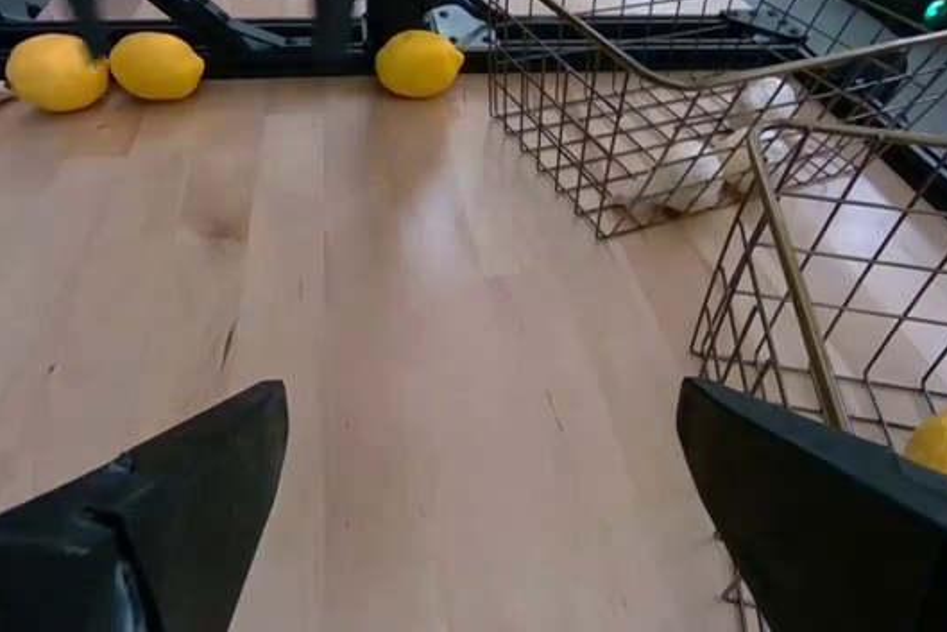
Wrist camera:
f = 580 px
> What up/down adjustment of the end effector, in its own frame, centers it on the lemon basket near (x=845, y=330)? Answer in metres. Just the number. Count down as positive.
0.074
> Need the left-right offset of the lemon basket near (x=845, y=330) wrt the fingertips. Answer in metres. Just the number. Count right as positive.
0.234
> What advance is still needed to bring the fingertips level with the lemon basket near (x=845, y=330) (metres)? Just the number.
0.213
